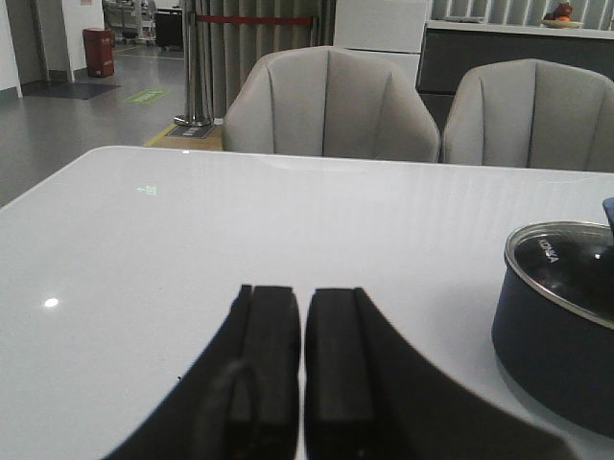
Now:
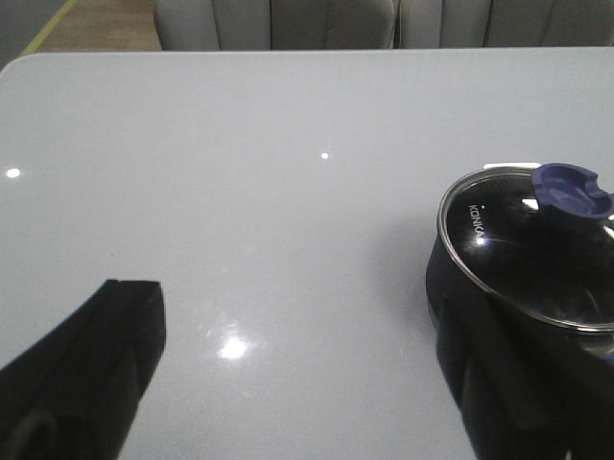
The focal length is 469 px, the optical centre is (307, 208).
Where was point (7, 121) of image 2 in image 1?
[79, 186]
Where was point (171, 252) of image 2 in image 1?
[217, 291]
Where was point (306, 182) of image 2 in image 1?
[357, 249]
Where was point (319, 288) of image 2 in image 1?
hidden
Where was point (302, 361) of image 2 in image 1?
hidden
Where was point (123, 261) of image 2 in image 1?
[168, 294]
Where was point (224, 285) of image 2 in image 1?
hidden
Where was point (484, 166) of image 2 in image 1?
hidden
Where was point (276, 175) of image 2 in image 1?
[327, 241]
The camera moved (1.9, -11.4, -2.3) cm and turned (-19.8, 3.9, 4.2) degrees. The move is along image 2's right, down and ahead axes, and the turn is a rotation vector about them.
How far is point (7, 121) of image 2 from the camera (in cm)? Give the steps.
In image 1: (79, 186)
Lens distortion: small
With the camera's turn undone = (79, 186) rotated by (19.8, -3.9, -4.2) degrees = (11, 31)
Parallax in y = 31 − 121 = -90 px
Pixels from centre = 31 − 208 = -177 px
Depth = (focal length × move down − pixels from centre × move ahead) ÷ parallax = (469 × (-11.4) − (-177) × (-2.3)) ÷ (-90) = (-5346.6 − 407.1) ÷ (-90) = -5753.7 ÷ (-90) = 63.9 cm
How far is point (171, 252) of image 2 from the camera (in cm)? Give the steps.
In image 1: (217, 291)
Lens distortion: small
With the camera's turn undone = (217, 291) rotated by (19.8, -3.9, -4.2) degrees = (184, 135)
Parallax in y = 135 − 252 = -117 px
Pixels from centre = 135 − 208 = -73 px
Depth = (focal length × move down − pixels from centre × move ahead) ÷ parallax = (469 × (-11.4) − (-73) × (-2.3)) ÷ (-117) = (-5346.6 − 167.9) ÷ (-117) = -5514.5 ÷ (-117) = 47.1 cm
